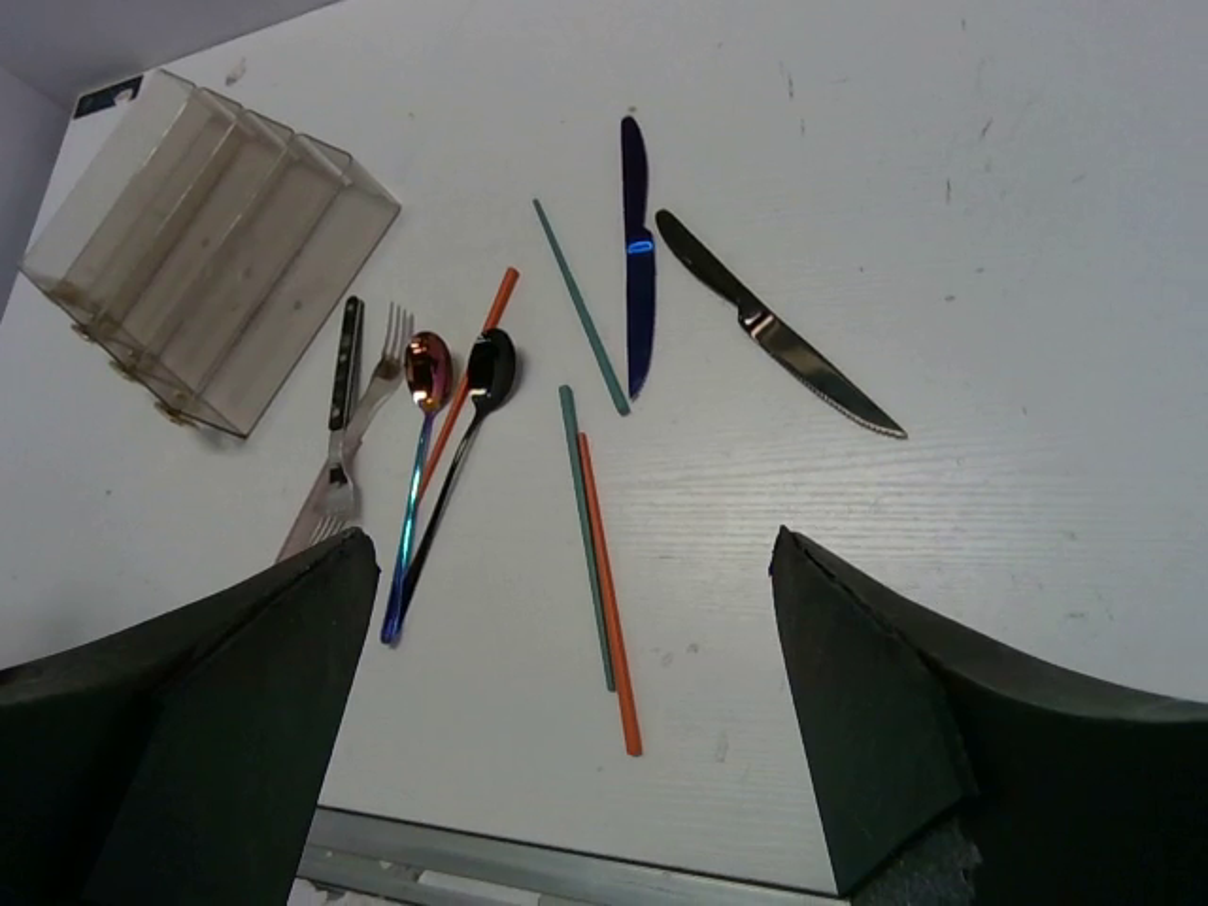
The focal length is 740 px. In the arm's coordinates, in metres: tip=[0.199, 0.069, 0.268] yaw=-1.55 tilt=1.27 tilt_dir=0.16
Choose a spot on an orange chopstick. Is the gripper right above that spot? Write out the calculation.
Orange chopstick: at (501, 297)
Where the gripper would land: (789, 660)
Offset right in the image ≈ -0.177 m
Offset up in the image ≈ 0.249 m
Image right, in the arm's axes = (cos(yaw), sin(yaw)) = (cos(-1.55), sin(-1.55)) = (0.021, -1.000)
Image up, in the arm's axes = (-sin(yaw), cos(yaw)) = (1.000, 0.021)
Move = offset right × image right + offset up × image up = -0.177 × (0.021, -1.000) + 0.249 × (1.000, 0.021) = (0.245, 0.182) m
Target = tip + move = (0.199, 0.069) + (0.245, 0.182) = (0.444, 0.251) m
Distance to move = √(0.245² + 0.182²) = 0.305 m
Lined up (within 0.02 m)? 0.305 ≥ 0.02, so no
